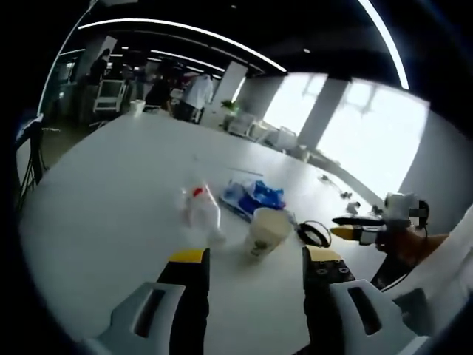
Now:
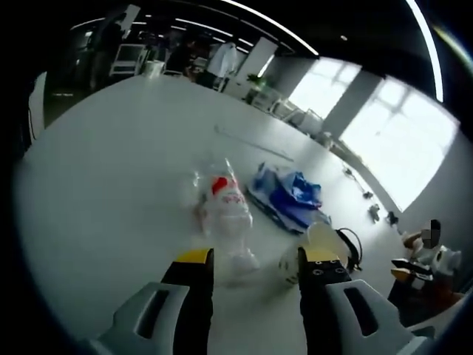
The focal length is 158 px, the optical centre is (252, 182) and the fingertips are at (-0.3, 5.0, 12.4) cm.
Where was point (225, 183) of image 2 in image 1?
[201, 191]
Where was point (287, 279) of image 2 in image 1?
[251, 252]
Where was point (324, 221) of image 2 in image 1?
[288, 216]
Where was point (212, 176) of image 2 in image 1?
[193, 188]
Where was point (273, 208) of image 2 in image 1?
[240, 208]
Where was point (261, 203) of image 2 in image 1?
[230, 206]
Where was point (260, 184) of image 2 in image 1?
[230, 194]
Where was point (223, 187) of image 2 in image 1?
[199, 194]
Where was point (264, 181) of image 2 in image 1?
[233, 191]
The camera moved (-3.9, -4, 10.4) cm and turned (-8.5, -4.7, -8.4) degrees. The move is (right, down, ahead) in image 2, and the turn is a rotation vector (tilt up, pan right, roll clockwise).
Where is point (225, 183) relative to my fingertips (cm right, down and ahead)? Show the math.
Same point in image 1: (201, 191)
Lens distortion: small
With the camera's turn undone = (201, 191) rotated by (8.5, 4.7, 8.4) degrees = (216, 161)
Shift in y = 161 - 183 = -22 px
Pixels from centre = 161 - 182 = -21 px
Depth = (focal length · move down - pixels from centre · move ahead) / shift = (158 · (-4) - (-21) · 10.4) / (-22) = (-632 - (-218.4)) / (-22) = -413.6 / (-22) = 18.8 cm
Right of the camera = (x - centre x) · depth / focal length = (225 - 252) · 18.8 / 158 = -3.2 cm
Down from the camera = (y - centre y) · depth / focal length = (183 - 182) · 18.8 / 158 = 0.1 cm
From the fingertips = (right, down, depth) - fingertips = (-3.2, 0.1, 18.8) - (-0.3, 5.0, 12.4) = (-2.9, -4.9, 6.4) cm
If I closed now, would that point be between the fingertips? no
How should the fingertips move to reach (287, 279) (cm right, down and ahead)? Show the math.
Same point in image 1: (251, 252)
Lens distortion: too large to triangulate
Depth ≈ 16.8 cm
Right of the camera ≈ 4.5 cm
Down from the camera ≈ 12.3 cm
From the fingertips = (right, down, depth) - fingertips = (4.5, 12.3, 16.8) - (-0.3, 5.0, 12.4) = (4.8, 7.3, 4.4) cm
If I closed now, would that point be between the fingertips? no
